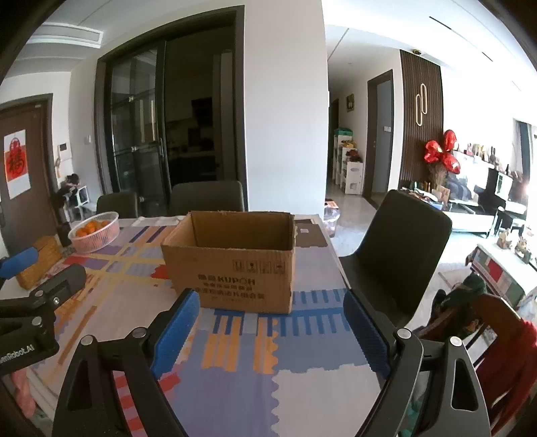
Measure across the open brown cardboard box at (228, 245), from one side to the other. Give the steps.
True span ≈ 20.3 cm
Edge pixels: (226, 309), (230, 211)
Span in pixels = sqrt((230 - 226)^2 + (309 - 211)^2) = 98 px
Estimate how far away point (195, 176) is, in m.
1.86
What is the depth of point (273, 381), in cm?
25.1
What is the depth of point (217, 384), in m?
0.24
